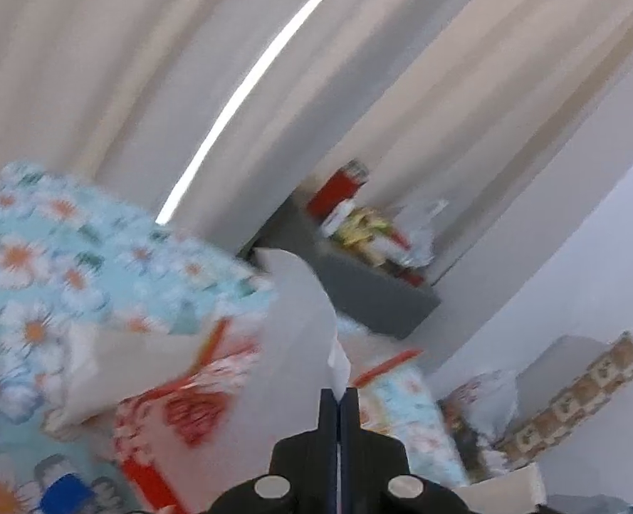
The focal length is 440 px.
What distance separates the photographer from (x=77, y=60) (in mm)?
906

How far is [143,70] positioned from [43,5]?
34.0 cm

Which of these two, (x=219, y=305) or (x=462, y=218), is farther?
(x=462, y=218)

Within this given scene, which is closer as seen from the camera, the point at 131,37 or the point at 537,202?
the point at 131,37

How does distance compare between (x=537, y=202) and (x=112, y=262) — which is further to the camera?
(x=537, y=202)

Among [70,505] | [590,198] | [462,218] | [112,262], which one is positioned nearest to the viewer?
[70,505]

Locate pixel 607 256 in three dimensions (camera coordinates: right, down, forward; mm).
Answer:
(1124, -25, 1426)

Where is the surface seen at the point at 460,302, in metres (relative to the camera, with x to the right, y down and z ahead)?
(0.525, 0.160, 1.533)

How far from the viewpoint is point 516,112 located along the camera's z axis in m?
1.45

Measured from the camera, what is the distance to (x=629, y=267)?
5.033ft

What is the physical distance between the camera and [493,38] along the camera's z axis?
1.24m

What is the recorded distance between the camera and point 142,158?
106.1 centimetres

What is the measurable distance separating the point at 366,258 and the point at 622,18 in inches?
57.90

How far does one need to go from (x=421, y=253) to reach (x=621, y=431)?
43.93 inches

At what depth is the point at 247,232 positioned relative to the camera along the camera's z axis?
4.216ft

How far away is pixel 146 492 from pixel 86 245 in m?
0.27

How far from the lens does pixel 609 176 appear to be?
4.006 feet

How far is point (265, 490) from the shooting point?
0.245ft

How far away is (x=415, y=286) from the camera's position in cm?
137.1

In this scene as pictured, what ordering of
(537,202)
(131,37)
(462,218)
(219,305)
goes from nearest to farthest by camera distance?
(219,305) < (131,37) < (537,202) < (462,218)

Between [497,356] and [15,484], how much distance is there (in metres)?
1.70

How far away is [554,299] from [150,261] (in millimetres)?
1507

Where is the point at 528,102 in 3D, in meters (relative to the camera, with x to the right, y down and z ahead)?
(0.777, -0.594, 1.422)
